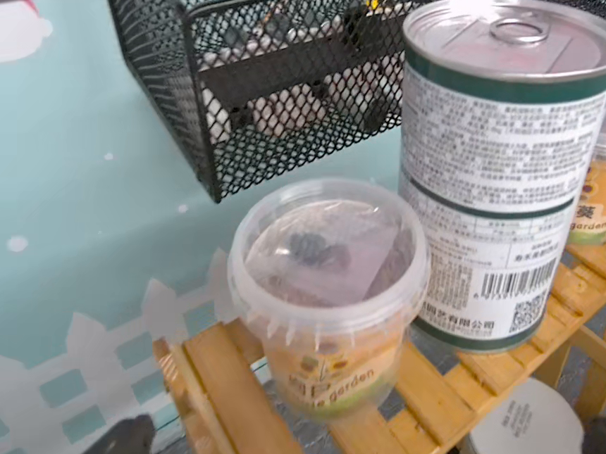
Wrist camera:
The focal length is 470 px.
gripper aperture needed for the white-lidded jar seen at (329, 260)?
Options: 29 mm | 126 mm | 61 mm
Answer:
61 mm
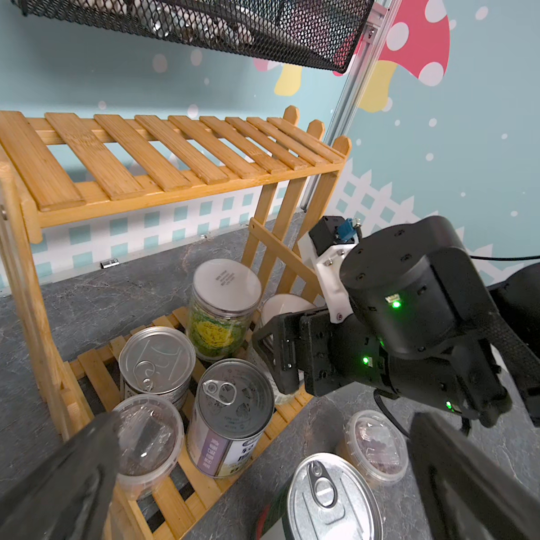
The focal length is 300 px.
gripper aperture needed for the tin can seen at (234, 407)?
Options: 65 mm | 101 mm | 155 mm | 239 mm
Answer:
65 mm
